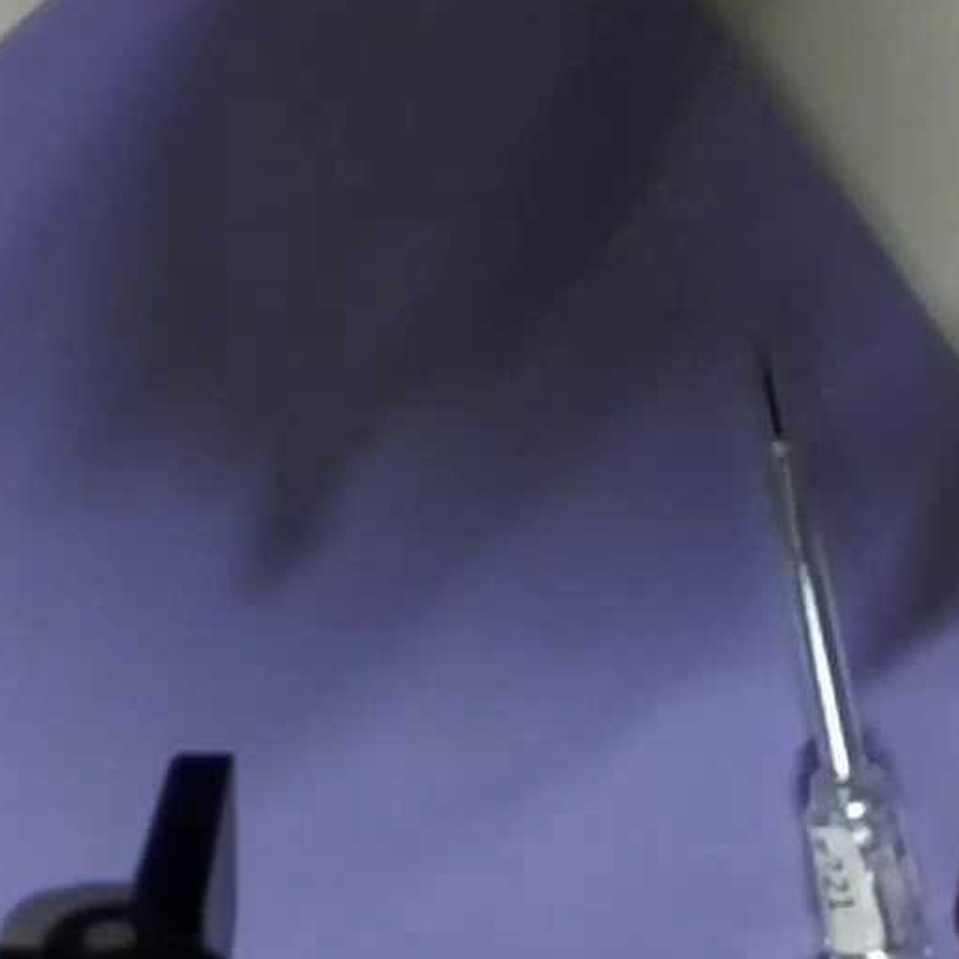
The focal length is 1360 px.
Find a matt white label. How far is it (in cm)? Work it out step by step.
Pixel: (844, 876)
Opposite edges: (836, 826), (858, 955)
Size in pixels = sqrt((858 - 836)^2 + (955 - 826)^2) = 131 px
Physical size: about 2.1 cm
Depth = focal length * physical size / size in pixels = 1360 * 2.1 / 131 = 21.8 cm
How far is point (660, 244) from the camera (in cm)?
18.6
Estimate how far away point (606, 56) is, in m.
0.179
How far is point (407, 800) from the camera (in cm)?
21.3
